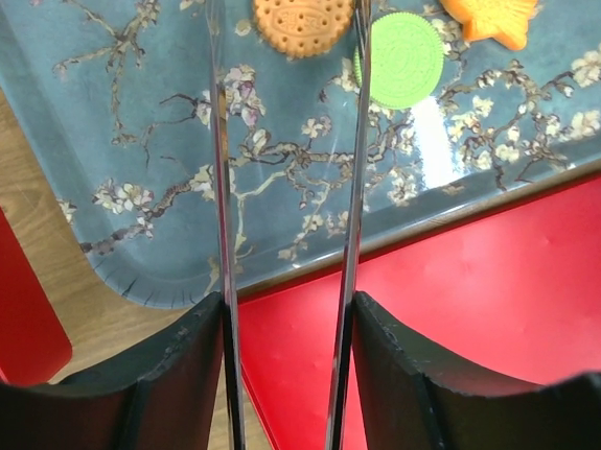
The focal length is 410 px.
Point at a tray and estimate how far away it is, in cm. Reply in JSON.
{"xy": [101, 77], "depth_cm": 21.4}
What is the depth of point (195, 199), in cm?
22.8
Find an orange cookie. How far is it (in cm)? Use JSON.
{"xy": [301, 28], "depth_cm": 19.8}
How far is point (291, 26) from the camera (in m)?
0.197
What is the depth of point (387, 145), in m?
0.220
